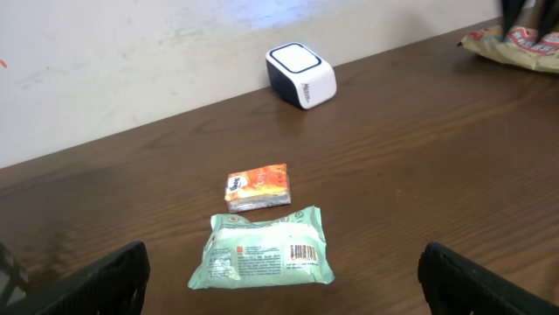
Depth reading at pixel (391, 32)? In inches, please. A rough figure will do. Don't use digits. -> twenty-six inches
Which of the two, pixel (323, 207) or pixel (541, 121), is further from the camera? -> pixel (541, 121)
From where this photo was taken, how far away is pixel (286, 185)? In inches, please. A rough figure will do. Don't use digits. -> thirteen inches
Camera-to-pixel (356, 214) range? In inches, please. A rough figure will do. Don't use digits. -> twelve inches
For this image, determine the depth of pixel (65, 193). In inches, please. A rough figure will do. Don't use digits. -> sixteen inches
